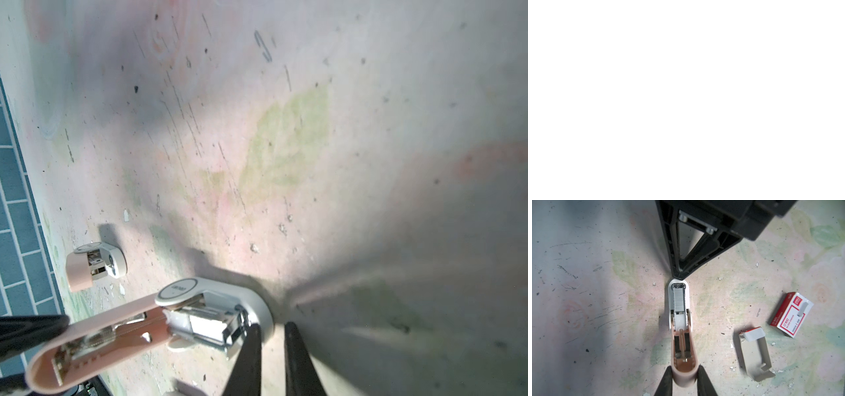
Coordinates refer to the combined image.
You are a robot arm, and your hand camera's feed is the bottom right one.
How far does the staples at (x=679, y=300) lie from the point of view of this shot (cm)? 13 cm
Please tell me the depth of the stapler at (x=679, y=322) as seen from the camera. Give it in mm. 129 mm
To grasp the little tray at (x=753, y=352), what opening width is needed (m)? 0.03 m
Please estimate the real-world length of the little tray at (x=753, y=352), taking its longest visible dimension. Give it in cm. 7 cm
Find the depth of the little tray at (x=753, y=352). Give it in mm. 162 mm
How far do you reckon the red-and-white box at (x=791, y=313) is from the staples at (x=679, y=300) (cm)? 15 cm
